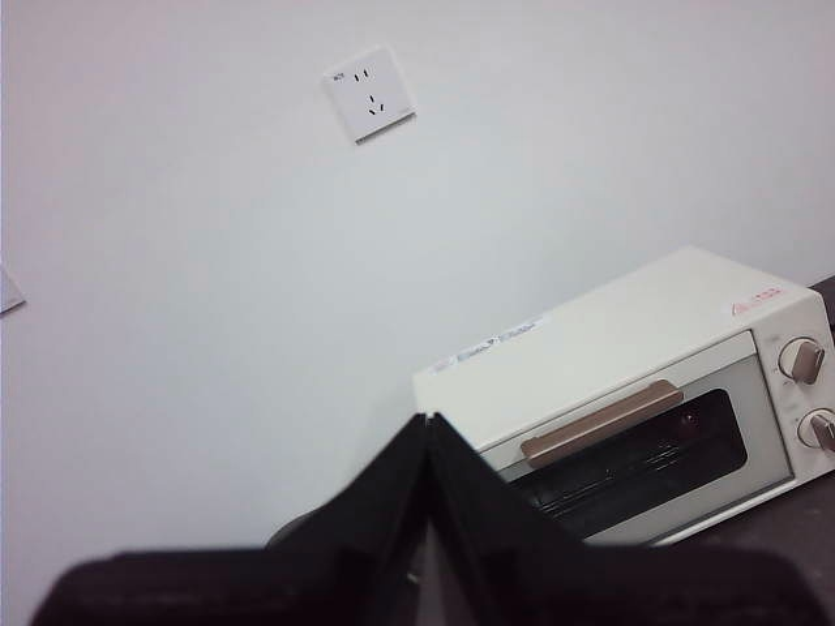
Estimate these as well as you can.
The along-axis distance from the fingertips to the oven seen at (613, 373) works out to 13.9 in.
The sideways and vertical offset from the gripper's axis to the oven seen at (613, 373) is 6.2 in to the right and 6.1 in down.
